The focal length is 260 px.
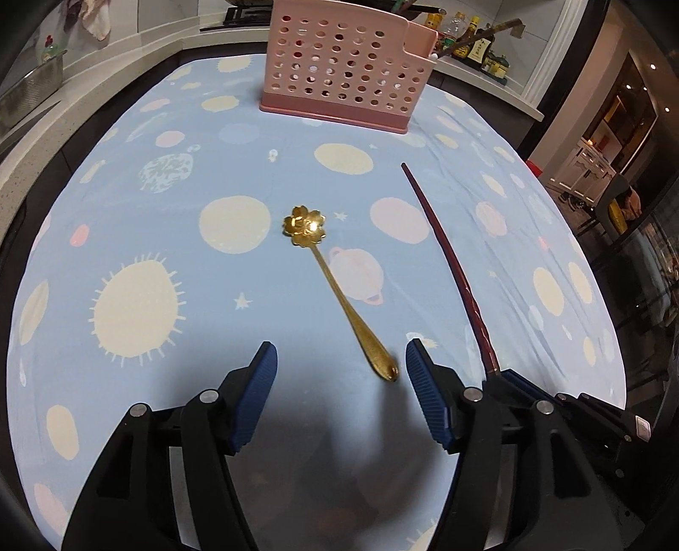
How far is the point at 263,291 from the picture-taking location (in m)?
0.14

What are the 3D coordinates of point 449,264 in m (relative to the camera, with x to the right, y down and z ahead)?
(0.082, -0.008, 0.183)

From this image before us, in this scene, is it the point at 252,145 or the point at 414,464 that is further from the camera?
the point at 252,145

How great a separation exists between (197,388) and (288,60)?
29.7cm

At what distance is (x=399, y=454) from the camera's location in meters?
0.11

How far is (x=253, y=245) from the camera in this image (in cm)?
15.6

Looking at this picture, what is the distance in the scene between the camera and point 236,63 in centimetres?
32.3

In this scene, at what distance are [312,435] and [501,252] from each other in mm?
213

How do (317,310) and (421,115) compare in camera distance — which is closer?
(317,310)

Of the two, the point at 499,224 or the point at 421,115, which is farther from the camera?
the point at 421,115

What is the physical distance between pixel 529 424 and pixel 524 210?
29.8 centimetres

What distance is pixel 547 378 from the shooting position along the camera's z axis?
148mm

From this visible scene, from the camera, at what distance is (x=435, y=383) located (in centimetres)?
8.3

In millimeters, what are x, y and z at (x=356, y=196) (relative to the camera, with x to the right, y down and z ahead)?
(13, -62, 197)

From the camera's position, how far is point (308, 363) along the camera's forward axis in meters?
0.13

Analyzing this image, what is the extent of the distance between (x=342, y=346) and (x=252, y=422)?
0.07 m

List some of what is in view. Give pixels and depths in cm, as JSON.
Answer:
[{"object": "gold spoon", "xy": [334, 289], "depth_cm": 15.3}, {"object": "chopstick", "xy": [455, 264], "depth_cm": 18.2}]

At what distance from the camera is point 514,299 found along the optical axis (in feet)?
0.59
